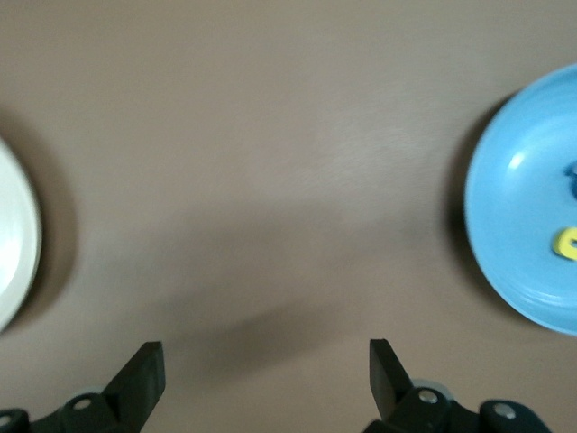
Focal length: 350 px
depth at the round blue plate @ (527,225): 26.8 cm.
depth of the surface at (412,331): 28.0 cm.
the surface at (331,405) depth (from camera): 28.6 cm.
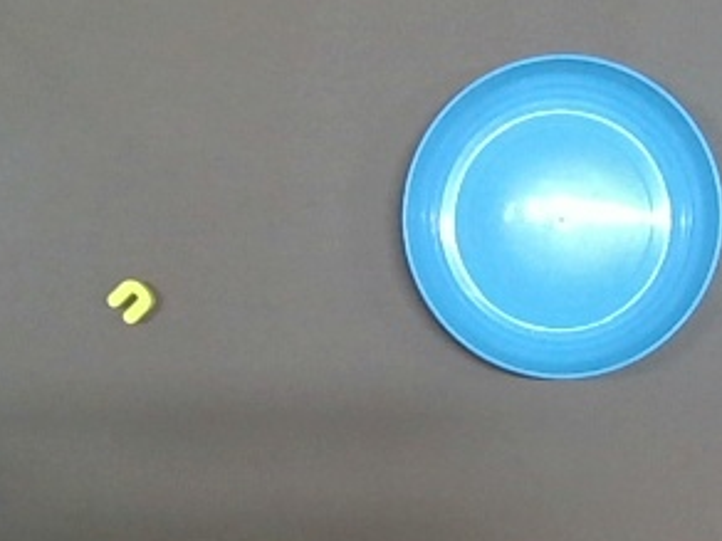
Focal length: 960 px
depth at the blue plate @ (562,221): 59.9 cm.
depth of the surface at (661,43): 59.8 cm.
the surface at (522,228) depth (from camera): 60.3 cm.
